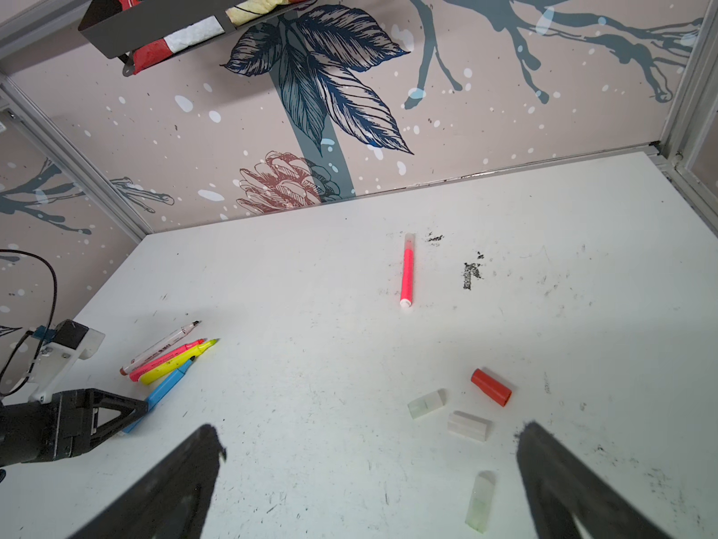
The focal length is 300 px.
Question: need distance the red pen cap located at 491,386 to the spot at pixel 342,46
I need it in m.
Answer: around 0.524 m

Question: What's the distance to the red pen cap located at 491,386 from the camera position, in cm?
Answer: around 30.8 cm

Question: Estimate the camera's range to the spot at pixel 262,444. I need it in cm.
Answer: around 36.2 cm

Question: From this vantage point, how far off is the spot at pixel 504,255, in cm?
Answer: around 42.4 cm

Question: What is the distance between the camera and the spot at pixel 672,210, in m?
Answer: around 0.384 m

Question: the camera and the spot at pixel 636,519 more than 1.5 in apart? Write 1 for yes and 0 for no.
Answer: 1

